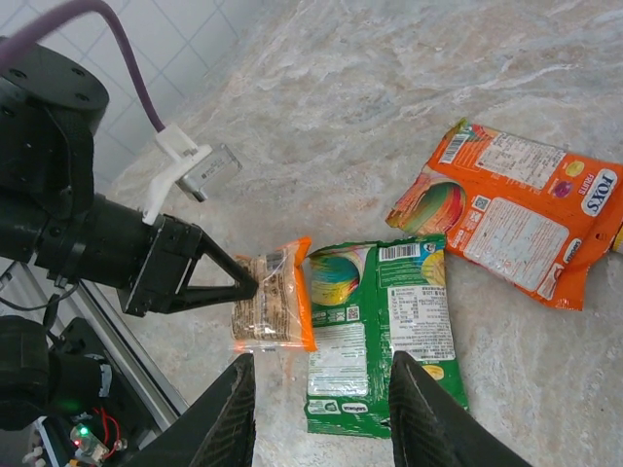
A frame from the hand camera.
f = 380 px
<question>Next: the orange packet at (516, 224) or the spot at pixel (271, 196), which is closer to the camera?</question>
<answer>the orange packet at (516, 224)</answer>
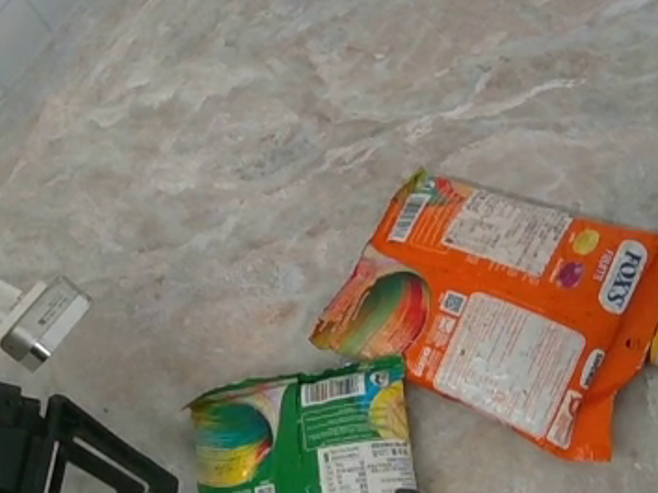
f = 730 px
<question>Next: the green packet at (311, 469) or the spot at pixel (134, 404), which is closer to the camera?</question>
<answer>the green packet at (311, 469)</answer>
